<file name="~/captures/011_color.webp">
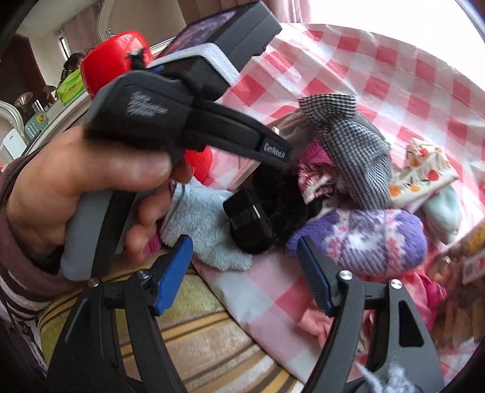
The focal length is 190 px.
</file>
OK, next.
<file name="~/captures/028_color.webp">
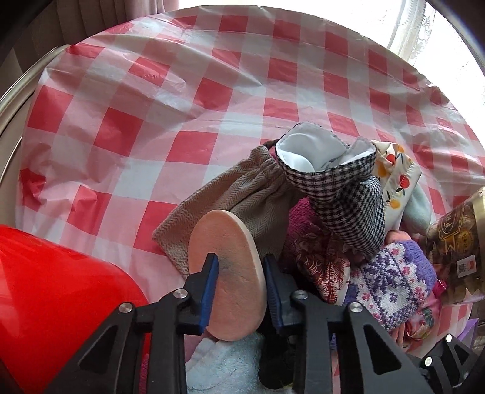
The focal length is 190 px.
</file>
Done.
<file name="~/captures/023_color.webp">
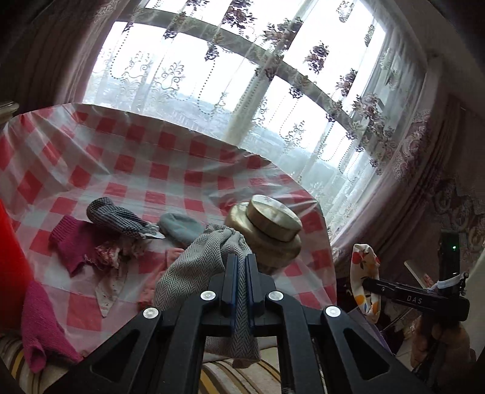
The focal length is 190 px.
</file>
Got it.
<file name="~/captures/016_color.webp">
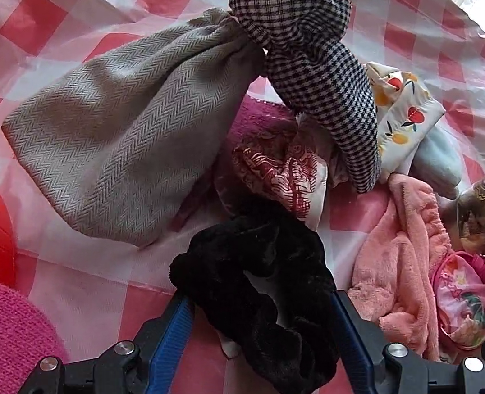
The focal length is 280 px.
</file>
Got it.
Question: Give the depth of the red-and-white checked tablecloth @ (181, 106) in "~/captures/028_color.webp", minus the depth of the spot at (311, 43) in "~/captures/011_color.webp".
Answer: -0.145m.

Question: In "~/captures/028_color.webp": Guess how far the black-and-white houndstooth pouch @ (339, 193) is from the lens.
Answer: 0.100m.

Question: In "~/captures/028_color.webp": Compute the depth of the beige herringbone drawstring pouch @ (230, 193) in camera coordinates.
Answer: 0.123m.

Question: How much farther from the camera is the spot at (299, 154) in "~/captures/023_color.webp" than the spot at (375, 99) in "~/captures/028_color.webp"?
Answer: 0.601m.

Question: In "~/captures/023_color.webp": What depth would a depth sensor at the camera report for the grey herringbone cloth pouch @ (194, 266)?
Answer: 0.111m.

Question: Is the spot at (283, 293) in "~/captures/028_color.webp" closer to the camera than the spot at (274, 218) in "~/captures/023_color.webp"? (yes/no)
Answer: Yes.

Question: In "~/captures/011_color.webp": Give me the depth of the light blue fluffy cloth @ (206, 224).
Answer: 0.169m.

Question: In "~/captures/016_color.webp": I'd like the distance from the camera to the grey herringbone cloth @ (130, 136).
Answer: 0.107m.

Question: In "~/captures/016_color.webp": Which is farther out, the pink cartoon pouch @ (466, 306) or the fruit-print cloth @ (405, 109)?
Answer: The fruit-print cloth.

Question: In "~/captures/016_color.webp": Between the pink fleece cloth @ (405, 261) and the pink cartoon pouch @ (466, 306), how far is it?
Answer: 0.062m.

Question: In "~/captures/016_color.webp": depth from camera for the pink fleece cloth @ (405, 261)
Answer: 0.145m.

